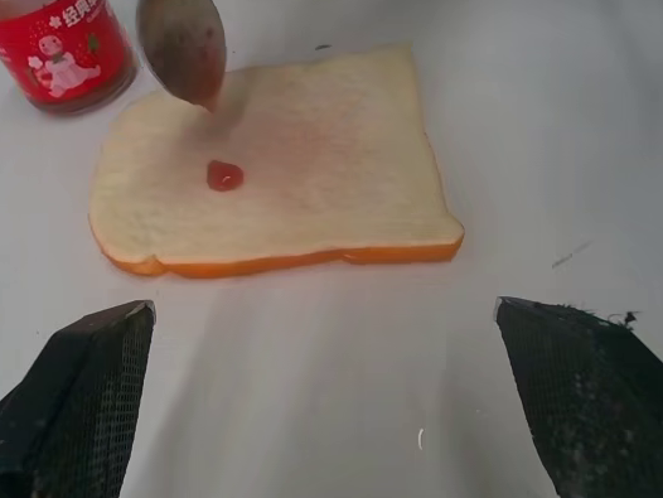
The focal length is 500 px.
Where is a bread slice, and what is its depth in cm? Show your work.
Pixel: (325, 136)
Opposite edges: (90, 205), (431, 151)
Size in the image = √((431 - 90)² + (205 - 151)²) = 345 px
Physical size ≈ 13.2 cm
Distance = focal length × physical size / size in the image = 500 × 13.2 / 345 = 19.1 cm
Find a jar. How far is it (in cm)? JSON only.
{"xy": [46, 17], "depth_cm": 20.7}
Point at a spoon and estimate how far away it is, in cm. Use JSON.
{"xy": [179, 25], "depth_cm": 16.2}
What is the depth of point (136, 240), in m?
0.18
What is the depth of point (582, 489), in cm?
7.4
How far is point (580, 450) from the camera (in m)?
0.07
